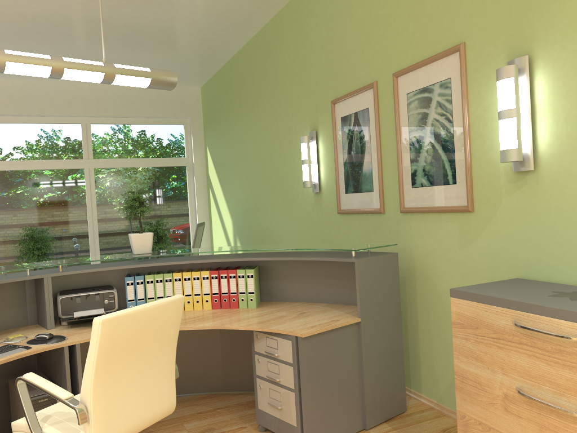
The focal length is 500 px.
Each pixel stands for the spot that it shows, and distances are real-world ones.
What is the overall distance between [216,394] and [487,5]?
3.25 m

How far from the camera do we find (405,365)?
3.67 meters

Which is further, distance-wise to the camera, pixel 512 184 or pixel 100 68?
pixel 100 68

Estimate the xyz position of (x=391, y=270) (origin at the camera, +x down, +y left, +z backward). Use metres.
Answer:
(0.36, -0.68, -3.29)

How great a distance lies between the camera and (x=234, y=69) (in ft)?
22.2

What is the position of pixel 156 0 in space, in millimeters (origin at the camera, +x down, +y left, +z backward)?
(-2100, 1284, -4857)

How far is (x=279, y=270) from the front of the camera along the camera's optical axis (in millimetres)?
3777

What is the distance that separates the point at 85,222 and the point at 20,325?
4.63 m

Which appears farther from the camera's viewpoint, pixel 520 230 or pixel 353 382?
pixel 353 382

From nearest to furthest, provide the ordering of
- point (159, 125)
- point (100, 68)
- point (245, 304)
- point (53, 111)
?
point (100, 68) < point (245, 304) < point (53, 111) < point (159, 125)

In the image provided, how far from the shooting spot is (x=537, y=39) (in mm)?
2494

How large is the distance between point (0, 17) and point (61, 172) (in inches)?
119

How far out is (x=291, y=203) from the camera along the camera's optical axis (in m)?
5.36

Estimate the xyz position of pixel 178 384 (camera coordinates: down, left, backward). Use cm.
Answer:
(131, 86, -390)

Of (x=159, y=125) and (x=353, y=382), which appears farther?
(x=159, y=125)

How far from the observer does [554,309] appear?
1959 mm

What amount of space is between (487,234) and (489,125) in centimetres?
62

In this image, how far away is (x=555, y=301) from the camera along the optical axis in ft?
6.79

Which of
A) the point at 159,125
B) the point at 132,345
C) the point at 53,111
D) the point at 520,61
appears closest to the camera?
the point at 132,345

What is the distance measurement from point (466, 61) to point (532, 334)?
1.64 meters

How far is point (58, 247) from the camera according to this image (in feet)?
25.2

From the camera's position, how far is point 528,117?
2538 millimetres

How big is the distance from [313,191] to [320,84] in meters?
0.99
